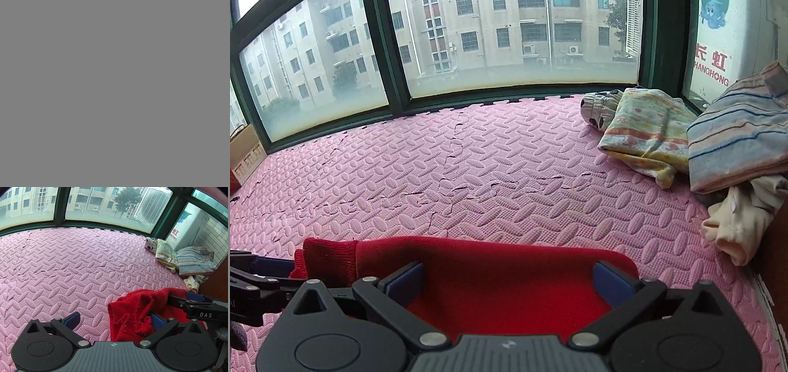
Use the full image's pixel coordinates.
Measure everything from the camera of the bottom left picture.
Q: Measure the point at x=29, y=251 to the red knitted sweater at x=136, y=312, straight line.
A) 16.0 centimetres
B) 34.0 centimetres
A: B) 34.0 centimetres
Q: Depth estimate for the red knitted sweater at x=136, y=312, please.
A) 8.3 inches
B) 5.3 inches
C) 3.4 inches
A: B) 5.3 inches
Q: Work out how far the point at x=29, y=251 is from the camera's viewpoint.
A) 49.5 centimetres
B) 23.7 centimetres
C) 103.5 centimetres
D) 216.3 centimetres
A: B) 23.7 centimetres
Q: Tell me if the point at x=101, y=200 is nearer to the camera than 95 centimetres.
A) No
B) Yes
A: B) Yes
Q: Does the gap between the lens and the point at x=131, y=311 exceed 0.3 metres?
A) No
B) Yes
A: A) No
